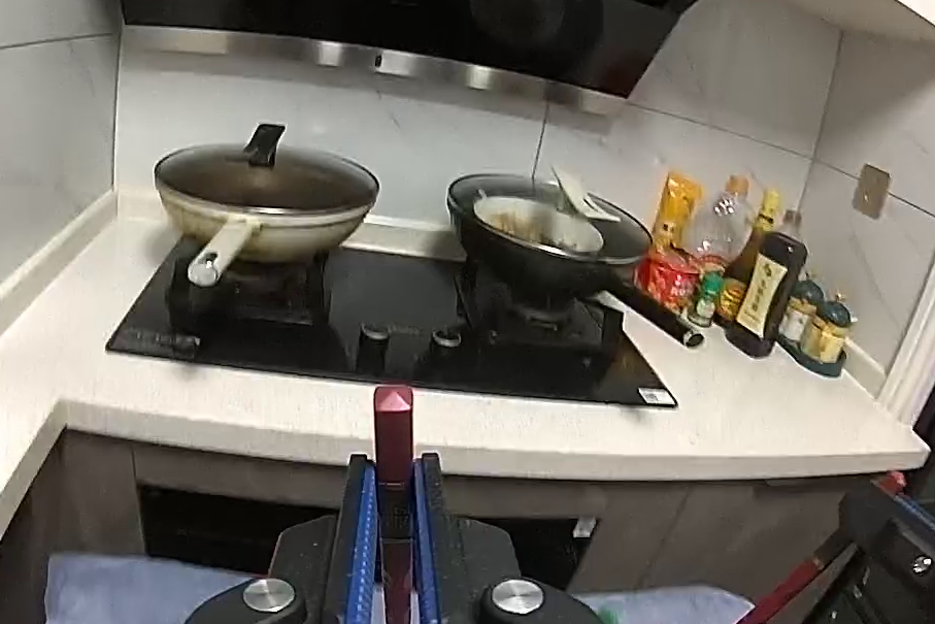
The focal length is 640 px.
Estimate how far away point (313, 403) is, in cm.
70.4
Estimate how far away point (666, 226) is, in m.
1.180
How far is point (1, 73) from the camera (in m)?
0.616
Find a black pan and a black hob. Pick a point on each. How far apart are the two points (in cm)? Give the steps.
Black pan: at (548, 276), depth ≈ 84.6 cm
Black hob: at (537, 347), depth ≈ 90.4 cm
Difference in the image plane ≈ 9.9 cm
Depth difference = 90.4 - 84.6 = 5.8 cm
Straight-line distance = √(difference in the image plane² + depth difference²) = √(9.9² + 5.8²) = 11.5 cm
